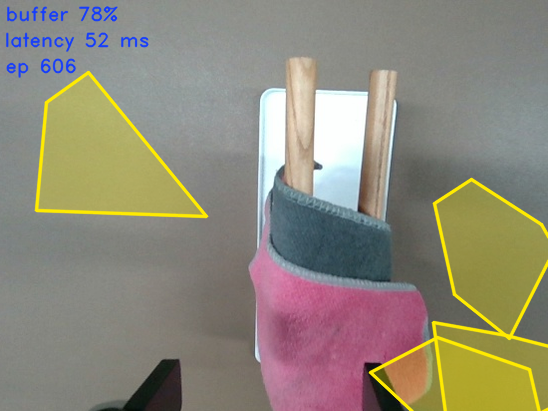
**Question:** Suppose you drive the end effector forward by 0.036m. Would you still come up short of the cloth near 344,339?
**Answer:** yes

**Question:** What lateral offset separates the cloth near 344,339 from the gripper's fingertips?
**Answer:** 0.038m right

